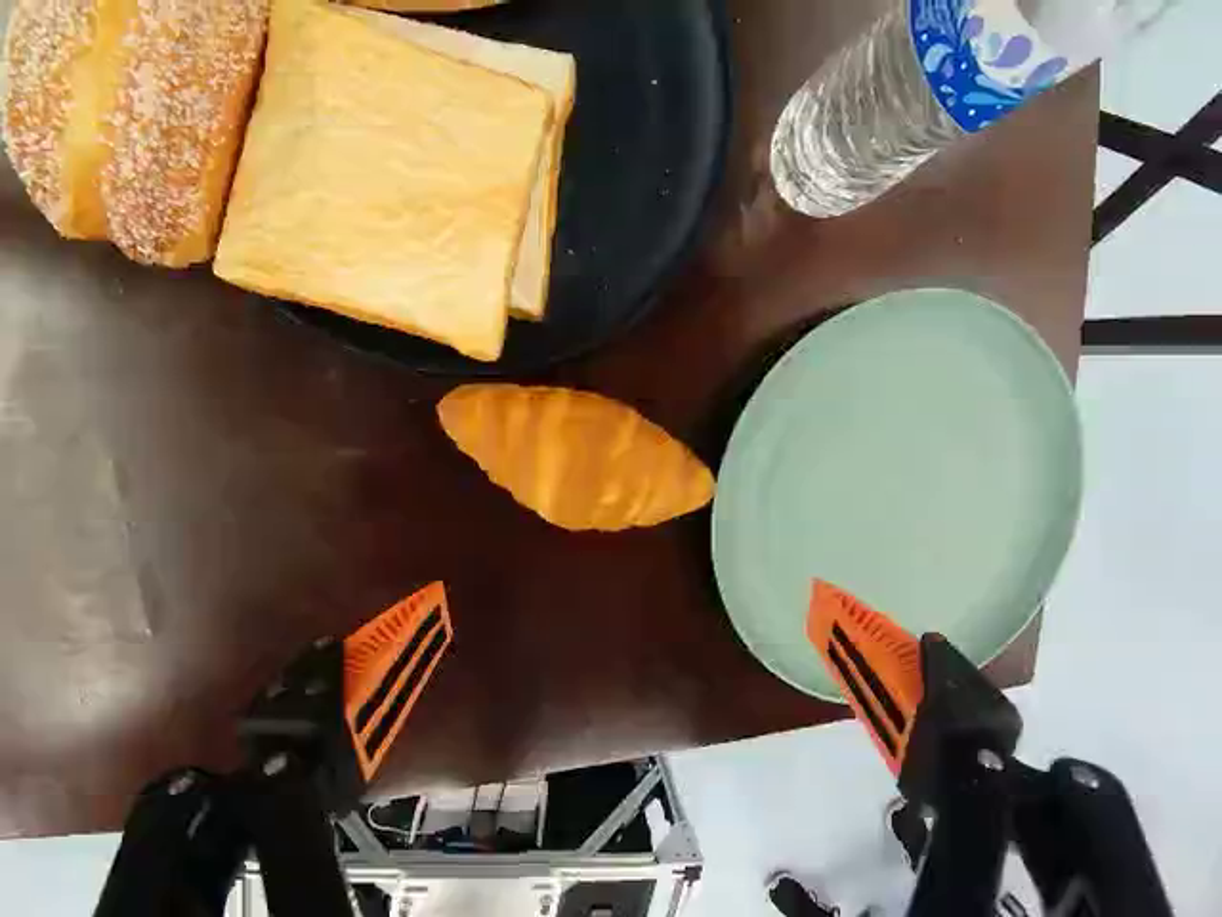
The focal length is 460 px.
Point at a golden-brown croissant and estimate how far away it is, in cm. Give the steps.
Position in the image: (579, 459)
Edge pixels: (468, 384), (670, 519)
Size in the image = sqrt((670 - 468)**2 + (519 - 384)**2) = 243 px
Actual size ~ 11.7 cm
Depth = focal length * actual size / size in the image = 460 * 11.7 / 243 = 22.1 cm
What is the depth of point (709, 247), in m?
0.241
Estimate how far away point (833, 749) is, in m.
1.323
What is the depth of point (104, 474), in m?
0.207
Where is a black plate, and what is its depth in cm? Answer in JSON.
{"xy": [671, 213], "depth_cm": 22.4}
